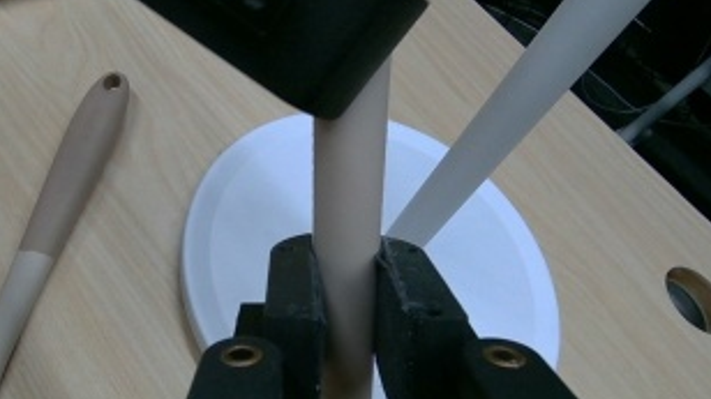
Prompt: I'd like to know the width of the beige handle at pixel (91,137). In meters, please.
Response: 0.022 meters

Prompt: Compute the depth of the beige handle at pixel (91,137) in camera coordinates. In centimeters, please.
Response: 24.7 centimeters

